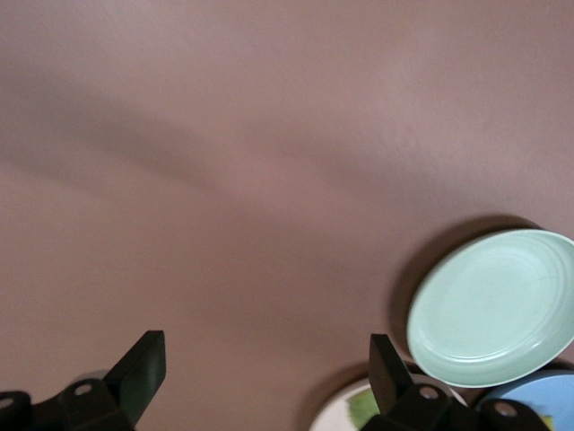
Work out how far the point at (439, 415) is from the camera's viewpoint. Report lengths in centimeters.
Approximately 9.5 cm.
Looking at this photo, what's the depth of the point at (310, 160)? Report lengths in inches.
Approximately 11.9 in.
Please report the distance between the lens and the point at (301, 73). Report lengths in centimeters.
Approximately 27.5 cm.
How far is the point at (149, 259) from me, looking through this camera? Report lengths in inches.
Approximately 12.8 in.
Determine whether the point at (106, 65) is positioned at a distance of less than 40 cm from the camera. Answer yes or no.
Yes.
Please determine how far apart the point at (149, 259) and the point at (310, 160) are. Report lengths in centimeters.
Approximately 17.5 cm.
